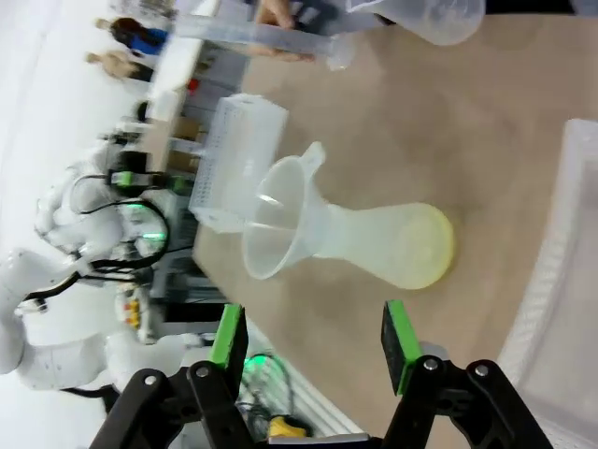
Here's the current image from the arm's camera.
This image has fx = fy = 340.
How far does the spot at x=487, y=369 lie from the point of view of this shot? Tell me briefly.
Somewhere near 100mm.
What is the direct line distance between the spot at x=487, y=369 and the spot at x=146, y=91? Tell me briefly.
Looks like 3891mm.
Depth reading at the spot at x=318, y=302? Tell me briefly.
That's 531mm.
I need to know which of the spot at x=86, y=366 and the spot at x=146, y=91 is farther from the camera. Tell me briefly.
The spot at x=146, y=91 is more distant.
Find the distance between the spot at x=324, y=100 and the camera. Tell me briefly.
The camera is 587mm from the spot at x=324, y=100.
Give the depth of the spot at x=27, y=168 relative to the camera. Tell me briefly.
The spot at x=27, y=168 sits about 2769mm away.
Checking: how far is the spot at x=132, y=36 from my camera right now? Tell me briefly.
It's 2541mm away.
